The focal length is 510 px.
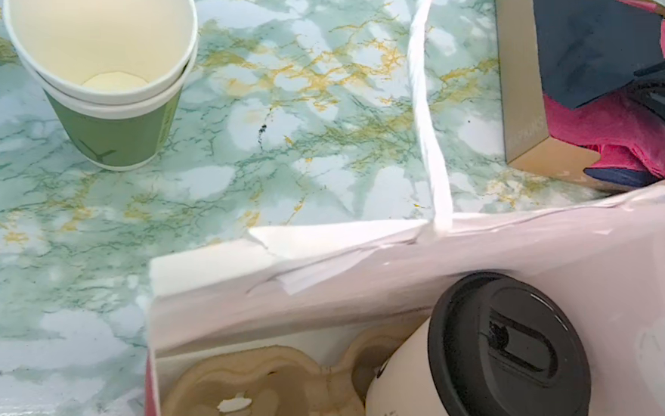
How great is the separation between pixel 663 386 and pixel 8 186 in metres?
0.385

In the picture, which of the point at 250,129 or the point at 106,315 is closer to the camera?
the point at 106,315

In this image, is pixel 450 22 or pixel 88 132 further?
pixel 450 22

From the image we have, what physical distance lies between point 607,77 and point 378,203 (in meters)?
0.273

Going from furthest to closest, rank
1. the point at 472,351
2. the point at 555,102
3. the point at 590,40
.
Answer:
1. the point at 590,40
2. the point at 555,102
3. the point at 472,351

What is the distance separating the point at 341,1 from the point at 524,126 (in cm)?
20.8

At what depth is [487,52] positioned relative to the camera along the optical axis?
21.14 inches

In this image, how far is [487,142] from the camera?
1.631 ft

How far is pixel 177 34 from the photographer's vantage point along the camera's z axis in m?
0.290

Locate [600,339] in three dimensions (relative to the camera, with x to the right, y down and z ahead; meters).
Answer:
(0.131, 0.060, 0.246)

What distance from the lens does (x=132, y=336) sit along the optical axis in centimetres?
33.4

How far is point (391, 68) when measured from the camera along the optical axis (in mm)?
483

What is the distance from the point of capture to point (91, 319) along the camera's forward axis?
1.079ft

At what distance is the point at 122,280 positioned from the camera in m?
0.342

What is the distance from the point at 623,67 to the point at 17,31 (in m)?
0.531

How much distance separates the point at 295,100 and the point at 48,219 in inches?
8.09

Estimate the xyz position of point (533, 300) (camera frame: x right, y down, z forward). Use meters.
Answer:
(0.101, 0.043, 0.251)

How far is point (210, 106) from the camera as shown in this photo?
404 mm

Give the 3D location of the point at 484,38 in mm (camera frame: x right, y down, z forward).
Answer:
(165, -172, 541)

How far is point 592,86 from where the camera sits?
0.487m

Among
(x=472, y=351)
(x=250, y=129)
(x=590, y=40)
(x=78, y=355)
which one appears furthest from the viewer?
(x=590, y=40)

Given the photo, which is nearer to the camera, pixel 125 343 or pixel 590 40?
pixel 125 343

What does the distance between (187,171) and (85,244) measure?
0.276ft
